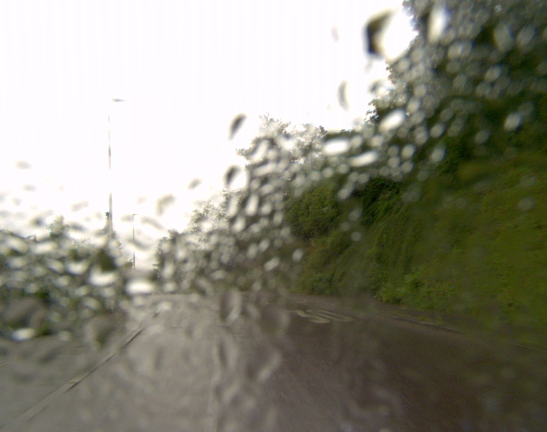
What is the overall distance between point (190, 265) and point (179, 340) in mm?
56306

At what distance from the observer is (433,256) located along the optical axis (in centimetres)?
1398

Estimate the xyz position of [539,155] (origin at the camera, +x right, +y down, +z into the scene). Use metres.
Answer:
(7.04, -1.52, 11.78)

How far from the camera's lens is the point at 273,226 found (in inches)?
1440

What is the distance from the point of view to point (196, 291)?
188 feet

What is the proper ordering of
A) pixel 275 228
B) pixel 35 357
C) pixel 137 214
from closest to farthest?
pixel 35 357 → pixel 275 228 → pixel 137 214

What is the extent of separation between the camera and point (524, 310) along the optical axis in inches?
348

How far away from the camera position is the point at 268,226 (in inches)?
1447

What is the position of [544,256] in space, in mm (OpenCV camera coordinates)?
(6102, 999, 9641)

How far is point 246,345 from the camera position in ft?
27.5

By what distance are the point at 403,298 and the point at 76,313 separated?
1093 centimetres

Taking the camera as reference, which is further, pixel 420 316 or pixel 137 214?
pixel 137 214

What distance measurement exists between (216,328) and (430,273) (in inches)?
287

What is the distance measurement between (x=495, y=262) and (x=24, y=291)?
15509 mm

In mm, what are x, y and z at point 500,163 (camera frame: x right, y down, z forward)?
(7192, -1562, 13933)

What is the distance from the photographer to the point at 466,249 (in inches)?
492

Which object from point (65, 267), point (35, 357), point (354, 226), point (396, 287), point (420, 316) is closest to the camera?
point (35, 357)

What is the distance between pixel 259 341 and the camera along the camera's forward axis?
894cm

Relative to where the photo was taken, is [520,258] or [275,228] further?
[275,228]

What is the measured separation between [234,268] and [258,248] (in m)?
10.4

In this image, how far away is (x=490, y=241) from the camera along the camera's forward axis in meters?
11.7

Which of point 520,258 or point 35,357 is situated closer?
point 35,357

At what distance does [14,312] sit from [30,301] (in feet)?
2.30
